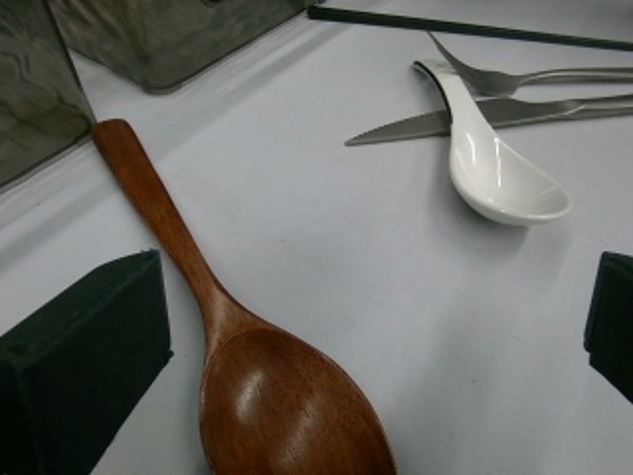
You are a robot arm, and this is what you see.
The wooden spoon at (246, 365) lies at roughly 12 cm from the camera.
The Euclidean distance from the wooden spoon at (246, 365) to point (376, 256) measures 6 cm.
Measured in 3D, the distance from point (56, 276) to point (228, 206) is 6 cm.
The distance between the lens and point (580, 307) is 15 cm.
Measured in 3D, the distance from point (580, 307) to point (313, 317) is 10 cm.
When point (632, 244) and point (313, 317) are compared by camera distance, the farther is point (632, 244).
